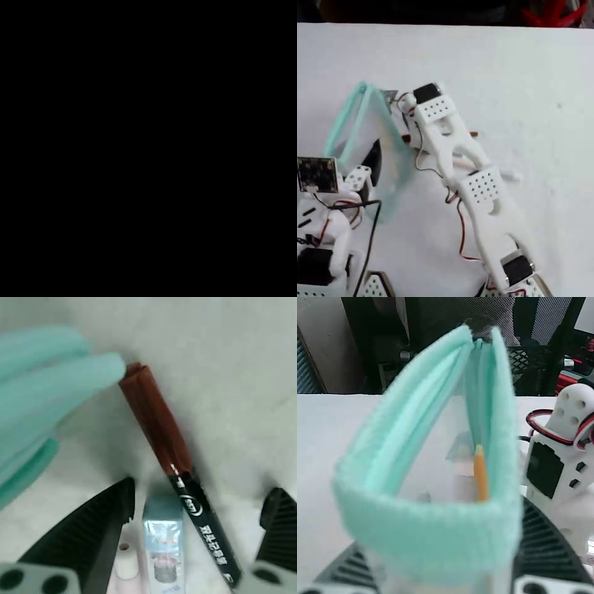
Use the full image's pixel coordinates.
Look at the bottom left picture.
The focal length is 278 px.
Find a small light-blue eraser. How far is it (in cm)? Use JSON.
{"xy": [161, 534], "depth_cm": 12.5}
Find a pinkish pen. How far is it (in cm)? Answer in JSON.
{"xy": [126, 563], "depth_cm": 14.6}
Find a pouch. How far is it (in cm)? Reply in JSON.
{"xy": [12, 390], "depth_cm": 10.5}
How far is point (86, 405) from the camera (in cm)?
11.4
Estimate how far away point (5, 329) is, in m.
0.10
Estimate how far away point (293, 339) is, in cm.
9.5
